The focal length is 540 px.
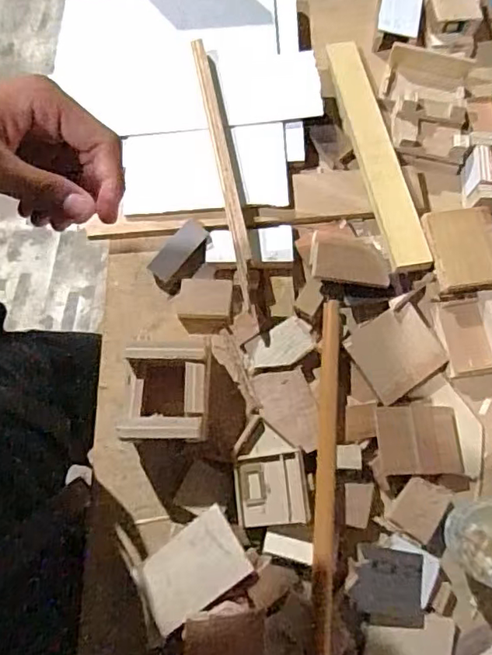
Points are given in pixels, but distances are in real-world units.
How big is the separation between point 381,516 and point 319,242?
0.947ft

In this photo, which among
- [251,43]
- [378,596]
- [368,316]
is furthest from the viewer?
[251,43]

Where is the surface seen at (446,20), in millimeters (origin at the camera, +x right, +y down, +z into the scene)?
(273, -418, 672)

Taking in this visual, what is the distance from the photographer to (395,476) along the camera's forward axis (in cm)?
58.3

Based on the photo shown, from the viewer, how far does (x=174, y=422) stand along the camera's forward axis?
0.530 m

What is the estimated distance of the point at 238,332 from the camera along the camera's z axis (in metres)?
0.620

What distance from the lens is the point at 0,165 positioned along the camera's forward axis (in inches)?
10.75

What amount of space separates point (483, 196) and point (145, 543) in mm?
516

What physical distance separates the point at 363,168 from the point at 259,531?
414 millimetres

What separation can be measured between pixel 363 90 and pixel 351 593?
1.830 ft

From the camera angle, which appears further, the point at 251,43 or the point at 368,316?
the point at 251,43

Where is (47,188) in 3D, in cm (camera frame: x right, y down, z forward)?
(-10.6, -7.5, 28.4)

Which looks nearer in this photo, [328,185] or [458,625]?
[458,625]

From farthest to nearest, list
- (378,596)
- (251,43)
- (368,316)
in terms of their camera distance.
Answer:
(251,43) → (368,316) → (378,596)

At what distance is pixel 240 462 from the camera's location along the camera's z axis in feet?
1.883

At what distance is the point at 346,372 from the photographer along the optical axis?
1.980ft

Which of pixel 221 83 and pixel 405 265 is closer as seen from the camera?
pixel 405 265

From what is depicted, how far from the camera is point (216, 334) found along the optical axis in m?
0.622

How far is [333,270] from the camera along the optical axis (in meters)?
0.605

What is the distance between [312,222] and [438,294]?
0.554ft

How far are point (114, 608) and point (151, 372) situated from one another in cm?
21.6

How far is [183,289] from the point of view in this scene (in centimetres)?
62.4

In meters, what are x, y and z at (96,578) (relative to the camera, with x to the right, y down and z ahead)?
(-0.141, 0.233, 0.570)
